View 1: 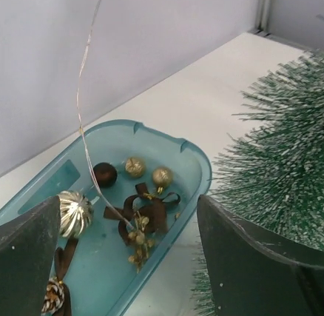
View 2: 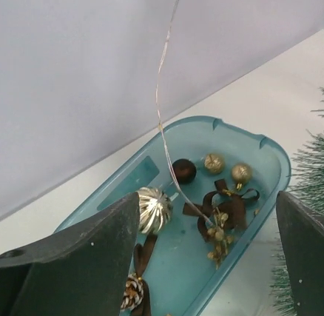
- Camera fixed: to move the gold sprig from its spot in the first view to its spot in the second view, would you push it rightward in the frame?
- Yes
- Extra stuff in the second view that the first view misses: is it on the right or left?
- Left
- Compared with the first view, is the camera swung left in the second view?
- Yes
